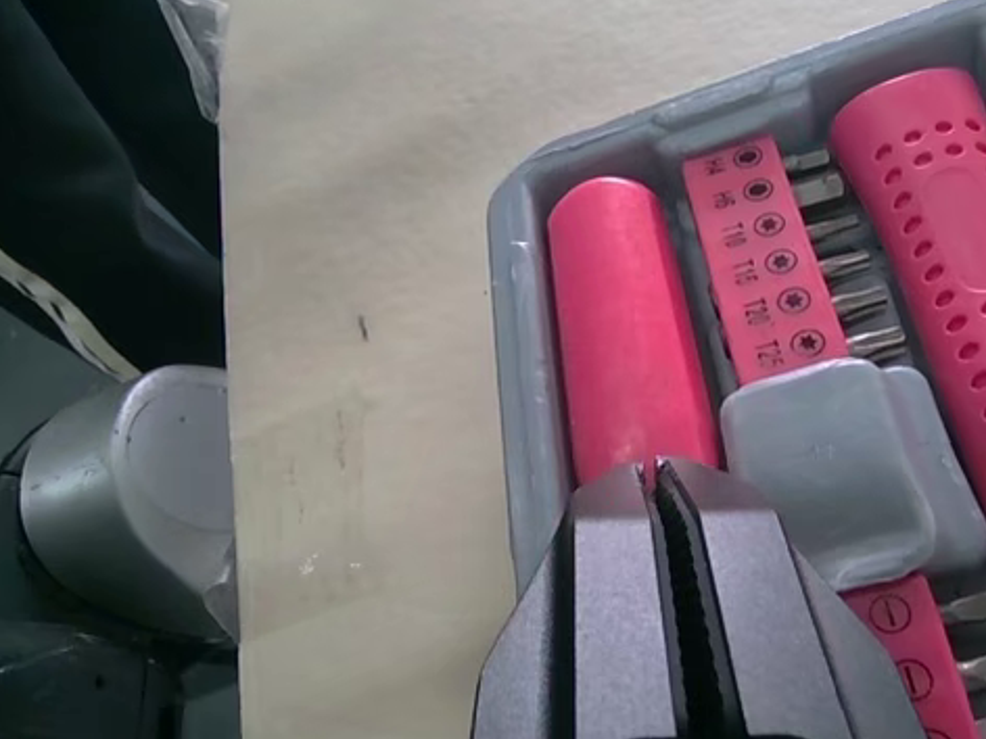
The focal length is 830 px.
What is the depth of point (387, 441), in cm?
15.8
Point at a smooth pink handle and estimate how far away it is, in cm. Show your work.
Location: (636, 389)
Edge pixels: (559, 335), (688, 317)
Span in the image = sqrt((688 - 559)^2 + (335 - 317)^2) = 130 px
Physical span: about 2.0 cm
Distance from the camera = focal length * physical span / span in the image = 830 * 2.0 / 130 = 12.8 cm
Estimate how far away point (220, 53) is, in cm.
24.4
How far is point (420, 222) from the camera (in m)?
0.182
